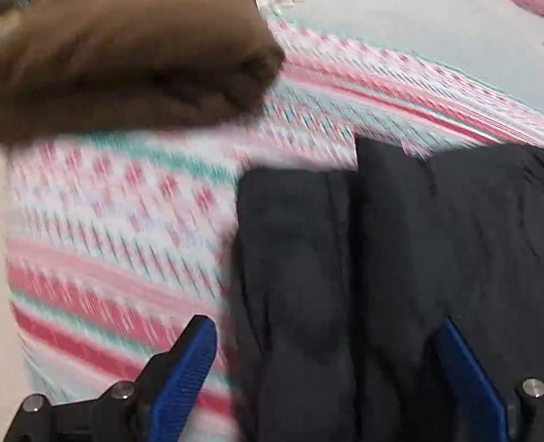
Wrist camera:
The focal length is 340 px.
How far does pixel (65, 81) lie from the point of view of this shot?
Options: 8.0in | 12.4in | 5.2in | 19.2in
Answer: 8.0in
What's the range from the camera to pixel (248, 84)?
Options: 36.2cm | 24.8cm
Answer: 24.8cm
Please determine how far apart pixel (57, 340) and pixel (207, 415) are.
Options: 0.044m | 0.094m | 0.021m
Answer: 0.094m
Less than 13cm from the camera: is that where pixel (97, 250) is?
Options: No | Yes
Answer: No
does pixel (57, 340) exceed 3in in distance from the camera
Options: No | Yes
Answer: Yes
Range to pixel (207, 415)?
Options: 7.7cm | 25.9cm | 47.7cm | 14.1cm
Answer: 14.1cm
